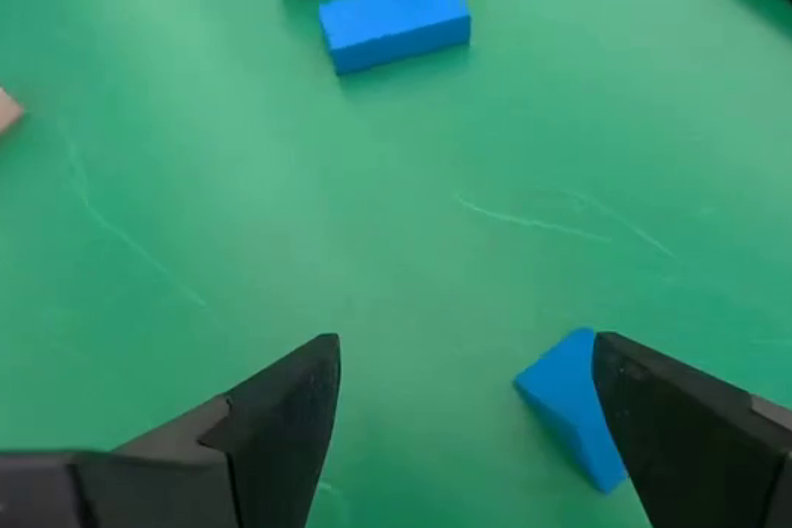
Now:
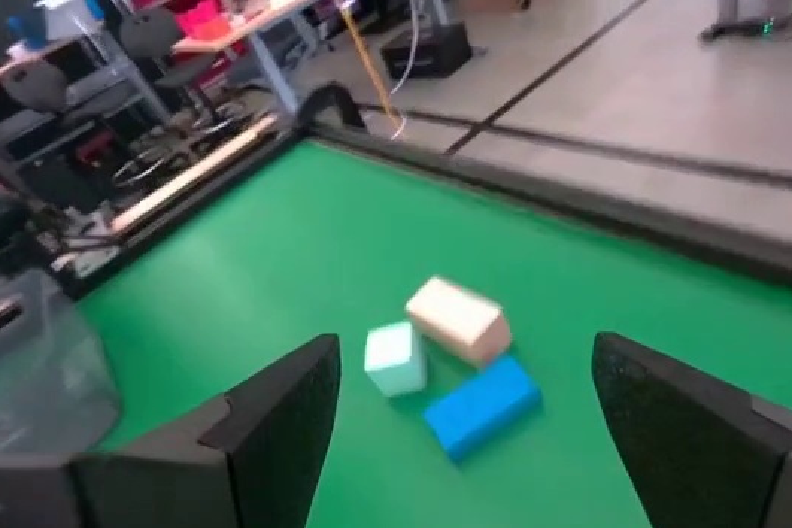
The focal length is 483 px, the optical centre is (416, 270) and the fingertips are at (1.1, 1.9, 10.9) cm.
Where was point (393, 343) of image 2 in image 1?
out of view
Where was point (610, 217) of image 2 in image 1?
out of view
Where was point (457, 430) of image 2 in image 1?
[351, 36]
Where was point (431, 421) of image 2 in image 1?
[324, 20]
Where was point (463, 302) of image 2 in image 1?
out of view
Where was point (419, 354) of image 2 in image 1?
out of view
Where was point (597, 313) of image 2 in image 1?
out of view
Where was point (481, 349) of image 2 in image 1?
out of view
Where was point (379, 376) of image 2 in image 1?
out of view
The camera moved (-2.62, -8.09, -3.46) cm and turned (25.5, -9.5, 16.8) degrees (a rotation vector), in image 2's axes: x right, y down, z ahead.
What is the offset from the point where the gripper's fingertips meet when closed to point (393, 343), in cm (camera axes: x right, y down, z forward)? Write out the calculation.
Same point in image 1: out of view, so can't triangulate
Depth: about 29.5 cm
Right of the camera = (x - centre x) * depth / focal length = (393 - 416) * 29.5 / 483 = -1.4 cm
Down from the camera = (y - centre y) * depth / focal length = (343 - 270) * 29.5 / 483 = 4.5 cm
Offset = (right, down, depth) - fingertips = (-1.4, 4.5, 29.5) - (1.1, 1.9, 10.9) = (-2.5, 2.6, 18.6) cm
Would the fingertips close on that exact spot? no
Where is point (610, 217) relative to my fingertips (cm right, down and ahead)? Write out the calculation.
Same point in image 1: out of view, so can't triangulate
Depth: about 33.2 cm
Right of the camera = (x - centre x) * depth / focal length = (610 - 416) * 33.2 / 483 = 13.3 cm
Down from the camera = (y - centre y) * depth / focal length = (217 - 270) * 33.2 / 483 = -3.6 cm
Offset = (right, down, depth) - fingertips = (13.3, -3.6, 33.2) - (1.1, 1.9, 10.9) = (12.2, -5.5, 22.3) cm
Would the fingertips close on that exact spot? no
